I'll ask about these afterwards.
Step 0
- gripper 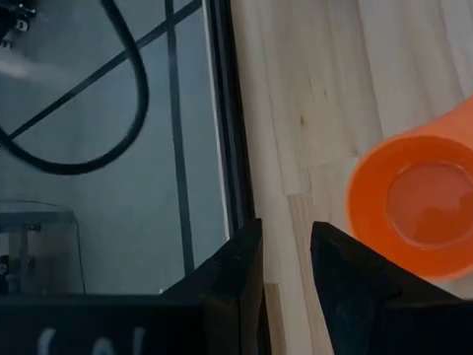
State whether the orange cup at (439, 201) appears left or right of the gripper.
Right

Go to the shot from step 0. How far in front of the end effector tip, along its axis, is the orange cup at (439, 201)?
4.1 inches

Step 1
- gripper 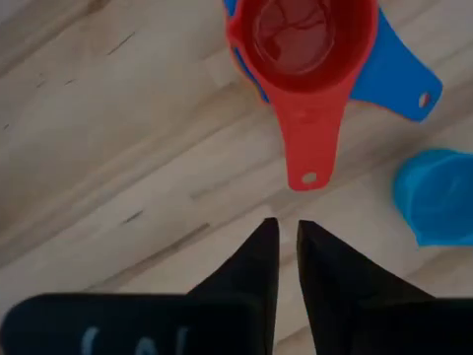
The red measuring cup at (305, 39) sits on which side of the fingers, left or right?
Right

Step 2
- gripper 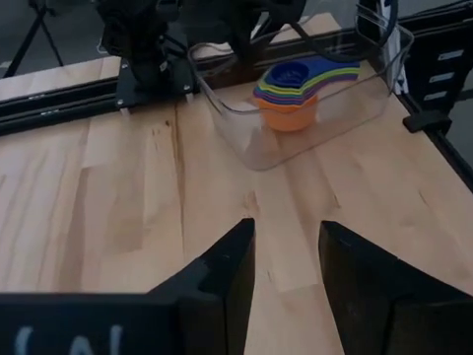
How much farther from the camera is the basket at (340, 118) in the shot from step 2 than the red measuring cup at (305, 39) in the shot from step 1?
9.7 inches

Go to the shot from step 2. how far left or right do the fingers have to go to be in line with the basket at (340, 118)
Right: 3.9 inches

